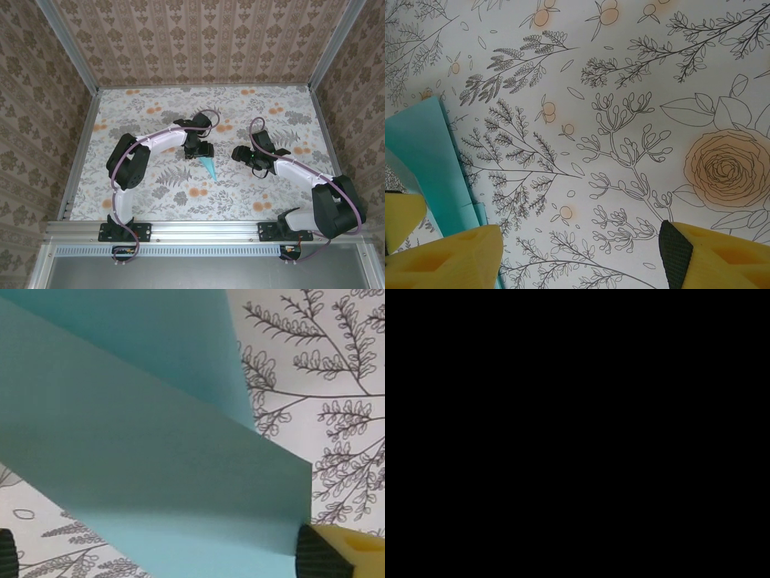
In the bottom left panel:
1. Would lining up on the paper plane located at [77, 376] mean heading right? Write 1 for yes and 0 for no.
0
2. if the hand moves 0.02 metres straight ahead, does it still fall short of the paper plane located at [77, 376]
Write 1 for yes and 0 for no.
0
